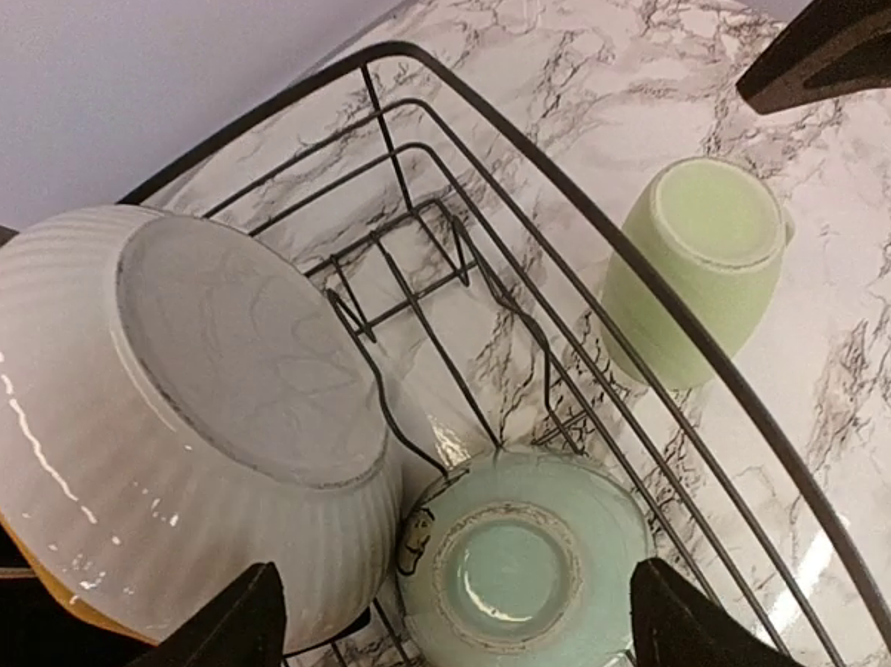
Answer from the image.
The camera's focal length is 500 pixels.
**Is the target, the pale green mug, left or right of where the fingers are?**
right

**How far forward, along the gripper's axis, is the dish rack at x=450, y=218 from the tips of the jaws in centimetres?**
25.3

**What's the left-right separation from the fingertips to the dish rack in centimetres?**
left 0.3

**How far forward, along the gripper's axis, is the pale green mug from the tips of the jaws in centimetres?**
10.9

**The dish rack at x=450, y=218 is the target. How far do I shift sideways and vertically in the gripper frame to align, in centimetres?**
left 0.3, up 2.6

